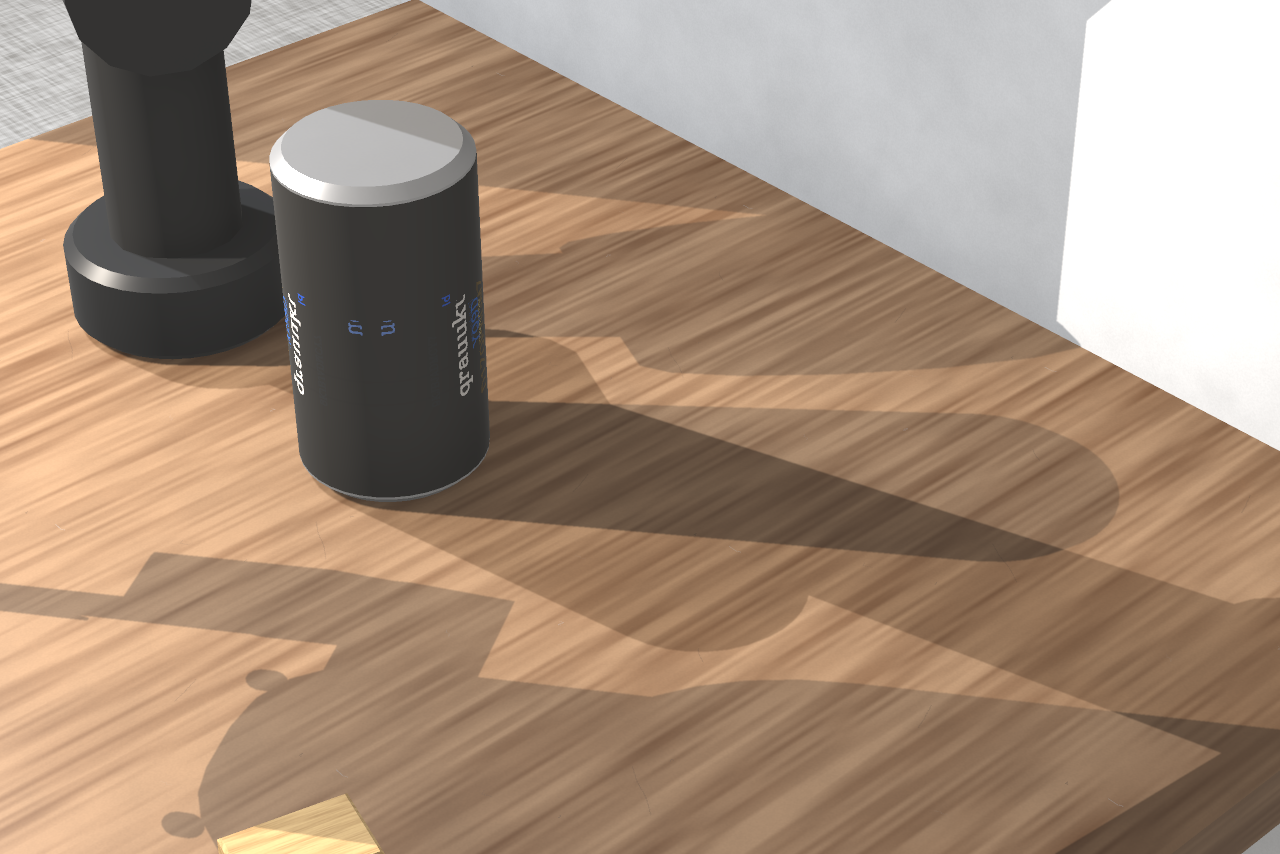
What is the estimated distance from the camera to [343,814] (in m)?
0.646

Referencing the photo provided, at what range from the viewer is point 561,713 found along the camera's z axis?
726 millimetres

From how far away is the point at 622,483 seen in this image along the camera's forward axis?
822 mm

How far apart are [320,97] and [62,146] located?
114mm

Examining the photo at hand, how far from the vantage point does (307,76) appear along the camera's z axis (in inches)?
42.19

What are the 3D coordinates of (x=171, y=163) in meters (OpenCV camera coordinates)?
(-0.167, -0.094, 0.855)

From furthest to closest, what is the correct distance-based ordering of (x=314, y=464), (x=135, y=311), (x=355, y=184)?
(x=135, y=311)
(x=314, y=464)
(x=355, y=184)

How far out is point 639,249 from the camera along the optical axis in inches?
37.35

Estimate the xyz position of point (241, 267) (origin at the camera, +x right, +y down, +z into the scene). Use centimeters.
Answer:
(-14.5, -5.8, 87.4)

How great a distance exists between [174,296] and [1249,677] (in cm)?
39.7

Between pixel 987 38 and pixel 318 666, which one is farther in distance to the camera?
pixel 987 38

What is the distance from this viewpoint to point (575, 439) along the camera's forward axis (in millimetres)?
843

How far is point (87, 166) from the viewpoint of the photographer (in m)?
1.005

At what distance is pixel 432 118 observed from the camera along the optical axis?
780 mm

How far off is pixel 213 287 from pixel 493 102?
223 mm

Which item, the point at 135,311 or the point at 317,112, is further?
the point at 135,311

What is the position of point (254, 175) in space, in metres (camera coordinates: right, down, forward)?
(-0.160, -0.104, 0.998)

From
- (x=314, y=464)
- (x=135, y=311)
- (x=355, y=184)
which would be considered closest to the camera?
(x=355, y=184)

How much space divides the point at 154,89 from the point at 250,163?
0.558ft

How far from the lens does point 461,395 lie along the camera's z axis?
799mm

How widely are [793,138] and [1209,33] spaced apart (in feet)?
0.721

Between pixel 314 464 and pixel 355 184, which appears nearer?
pixel 355 184

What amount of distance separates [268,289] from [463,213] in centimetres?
14.8
